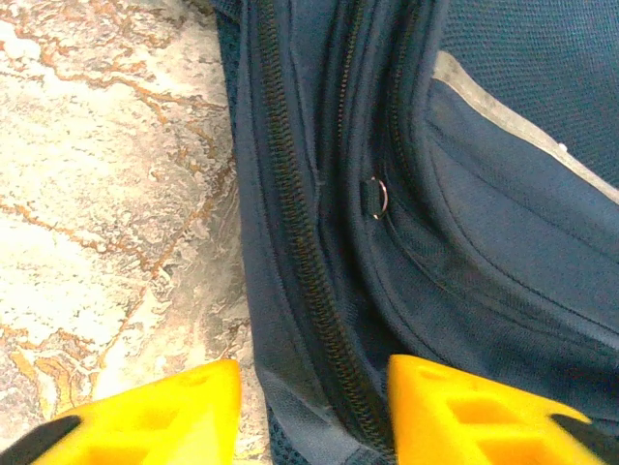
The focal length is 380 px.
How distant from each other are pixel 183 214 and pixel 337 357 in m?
0.076

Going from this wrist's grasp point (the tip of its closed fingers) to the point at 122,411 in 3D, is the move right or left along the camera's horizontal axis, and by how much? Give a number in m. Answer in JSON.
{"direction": "left", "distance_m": 0.035}

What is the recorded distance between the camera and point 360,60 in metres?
0.107

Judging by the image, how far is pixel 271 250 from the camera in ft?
0.293

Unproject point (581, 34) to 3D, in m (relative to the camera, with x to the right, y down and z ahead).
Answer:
(0.104, -0.076, 0.144)

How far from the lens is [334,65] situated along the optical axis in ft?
0.357

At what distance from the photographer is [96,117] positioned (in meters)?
0.123

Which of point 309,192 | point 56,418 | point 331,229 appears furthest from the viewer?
point 331,229

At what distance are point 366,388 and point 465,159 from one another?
8.4 centimetres

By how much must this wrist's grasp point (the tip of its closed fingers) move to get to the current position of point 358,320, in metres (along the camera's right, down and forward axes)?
(0.013, -0.009, 0.023)

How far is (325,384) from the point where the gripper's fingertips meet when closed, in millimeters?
7

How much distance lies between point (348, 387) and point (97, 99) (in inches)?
4.63

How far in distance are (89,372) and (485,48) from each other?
172 millimetres

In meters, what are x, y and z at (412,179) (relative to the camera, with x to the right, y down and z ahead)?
(0.031, -0.016, 0.116)

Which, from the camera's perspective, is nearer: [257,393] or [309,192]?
[309,192]

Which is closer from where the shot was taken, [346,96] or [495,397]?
[495,397]

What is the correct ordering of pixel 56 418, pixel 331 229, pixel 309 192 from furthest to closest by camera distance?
1. pixel 331 229
2. pixel 309 192
3. pixel 56 418

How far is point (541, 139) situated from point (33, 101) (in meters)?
0.175

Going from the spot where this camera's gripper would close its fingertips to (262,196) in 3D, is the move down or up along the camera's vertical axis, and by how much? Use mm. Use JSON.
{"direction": "up", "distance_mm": 44}

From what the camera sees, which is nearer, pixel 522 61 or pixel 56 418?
pixel 56 418

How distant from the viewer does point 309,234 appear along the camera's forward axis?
8.6cm

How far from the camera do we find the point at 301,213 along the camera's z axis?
8.7 centimetres

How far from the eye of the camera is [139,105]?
0.419ft

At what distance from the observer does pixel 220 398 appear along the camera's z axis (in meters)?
0.075

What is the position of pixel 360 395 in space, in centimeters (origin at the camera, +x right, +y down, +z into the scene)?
(1.1, 3.7, 8.5)

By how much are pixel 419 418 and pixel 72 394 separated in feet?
0.354

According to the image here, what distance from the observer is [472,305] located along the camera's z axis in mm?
128
